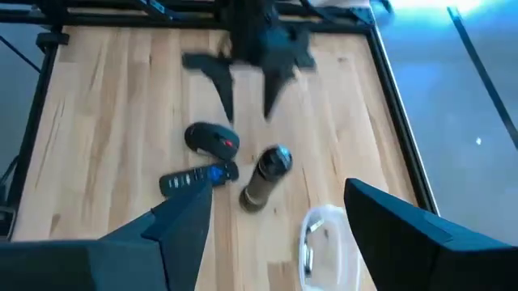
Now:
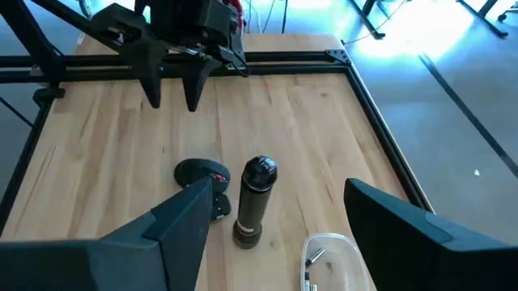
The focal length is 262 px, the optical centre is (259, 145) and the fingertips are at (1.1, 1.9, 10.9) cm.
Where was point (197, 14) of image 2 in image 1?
out of view
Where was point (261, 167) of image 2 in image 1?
[277, 159]
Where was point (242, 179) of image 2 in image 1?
[257, 167]
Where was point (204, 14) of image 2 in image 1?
out of view
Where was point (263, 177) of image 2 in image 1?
[277, 168]
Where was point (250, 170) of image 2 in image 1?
[266, 160]
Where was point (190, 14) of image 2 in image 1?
out of view
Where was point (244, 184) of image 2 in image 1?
[258, 171]
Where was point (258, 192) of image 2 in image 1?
[270, 180]
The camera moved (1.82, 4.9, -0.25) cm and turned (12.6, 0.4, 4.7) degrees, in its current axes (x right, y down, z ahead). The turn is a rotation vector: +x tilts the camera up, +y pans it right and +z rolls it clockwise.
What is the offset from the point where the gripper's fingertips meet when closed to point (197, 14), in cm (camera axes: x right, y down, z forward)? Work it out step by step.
Match in image 1: out of view, so can't triangulate
Depth ≈ 29.4 cm
Right of the camera ≈ -7.0 cm
Down from the camera ≈ -14.9 cm
Offset = (right, down, depth) − fingertips = (-7.0, -14.9, 29.4) − (1.1, 1.9, 10.9) = (-8.1, -16.8, 18.5) cm
Between the fingers? no
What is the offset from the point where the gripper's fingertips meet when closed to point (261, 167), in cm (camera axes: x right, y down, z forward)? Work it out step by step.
Match in image 1: (277, 159)
Lens distortion: small
With the camera's turn undone = (277, 159) rotated by (-12.6, -0.4, -4.7) degrees = (279, 217)
Parallax in y = 217 − 167 = 50 px
Pixels from centre = 217 − 145 = 72 px
Depth = (focal length × move down − pixels from centre × move ahead) / parallax = (262 × 4.9 − 72 × (-0.25)) / 50 = (1283.8 − (-18)) / 50 = 1301.8 / 50 = 26.0 cm
Right of the camera = (x − centre x) × depth / focal length = (261 − 259) × 26.0 / 262 = 0.2 cm
Down from the camera = (y − centre y) × depth / focal length = (167 − 145) × 26.0 / 262 = 2.2 cm
Offset = (right, down, depth) − fingertips = (0.2, 2.2, 26.0) − (1.1, 1.9, 10.9) = (-0.9, 0.3, 15.1) cm
Between the fingers? no
